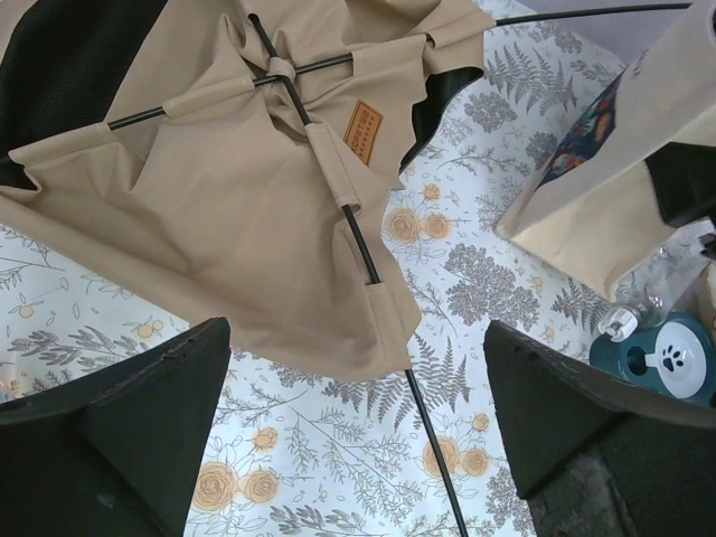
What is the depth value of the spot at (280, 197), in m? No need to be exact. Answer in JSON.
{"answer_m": 0.37}

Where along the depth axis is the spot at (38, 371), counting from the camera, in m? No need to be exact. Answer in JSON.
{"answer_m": 0.34}

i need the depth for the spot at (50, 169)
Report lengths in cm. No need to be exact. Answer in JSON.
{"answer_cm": 34}

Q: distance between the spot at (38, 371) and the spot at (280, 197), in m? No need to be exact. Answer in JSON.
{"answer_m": 0.24}

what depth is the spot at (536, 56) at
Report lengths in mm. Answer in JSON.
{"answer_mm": 575}

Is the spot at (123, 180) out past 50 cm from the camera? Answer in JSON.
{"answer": false}

